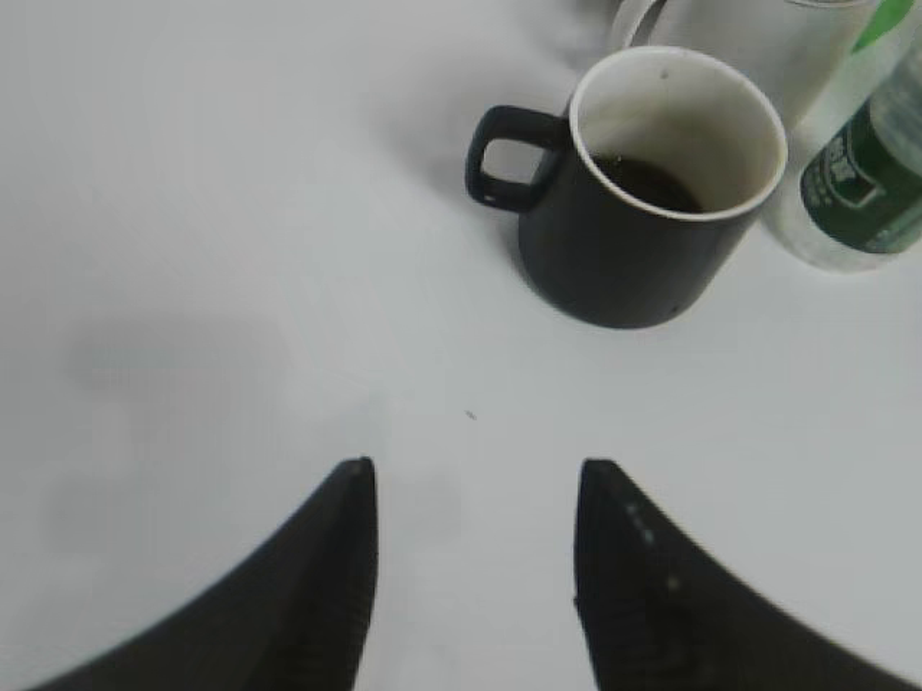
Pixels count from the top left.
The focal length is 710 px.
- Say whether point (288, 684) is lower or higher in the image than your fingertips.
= lower
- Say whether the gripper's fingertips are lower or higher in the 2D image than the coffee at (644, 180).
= lower
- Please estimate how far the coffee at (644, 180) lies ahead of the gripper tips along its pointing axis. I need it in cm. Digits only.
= 22.3
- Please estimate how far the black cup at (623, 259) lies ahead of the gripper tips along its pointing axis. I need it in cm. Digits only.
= 16.2
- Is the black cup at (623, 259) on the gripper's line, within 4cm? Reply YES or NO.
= NO
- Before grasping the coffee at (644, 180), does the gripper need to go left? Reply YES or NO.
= NO
